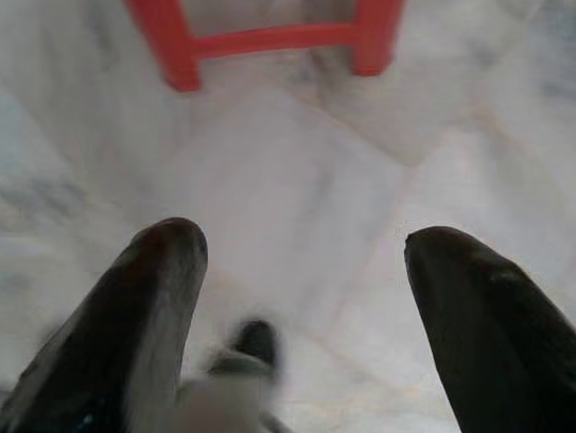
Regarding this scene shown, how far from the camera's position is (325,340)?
650 mm

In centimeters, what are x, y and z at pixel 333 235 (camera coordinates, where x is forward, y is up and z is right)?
(65.2, -2.9, 6.9)

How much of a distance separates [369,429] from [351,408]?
43 mm

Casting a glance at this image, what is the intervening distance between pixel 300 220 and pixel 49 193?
0.386 metres

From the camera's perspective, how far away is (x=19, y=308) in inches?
25.74

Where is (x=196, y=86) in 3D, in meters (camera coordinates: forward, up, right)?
(0.637, 0.192, -0.136)

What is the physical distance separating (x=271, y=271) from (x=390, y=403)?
0.272 metres

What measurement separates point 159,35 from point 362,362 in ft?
1.724

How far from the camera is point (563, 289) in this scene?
656 mm

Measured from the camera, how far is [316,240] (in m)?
0.652

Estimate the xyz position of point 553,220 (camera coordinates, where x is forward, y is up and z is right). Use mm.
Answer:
(660, -6, 413)

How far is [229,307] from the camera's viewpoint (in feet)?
2.134

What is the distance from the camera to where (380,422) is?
648mm

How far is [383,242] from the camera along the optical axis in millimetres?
651

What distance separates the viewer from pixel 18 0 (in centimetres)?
76.4

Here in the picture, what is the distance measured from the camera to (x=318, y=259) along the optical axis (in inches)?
25.65

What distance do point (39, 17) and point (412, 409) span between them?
0.891 m

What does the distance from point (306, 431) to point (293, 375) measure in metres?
0.088
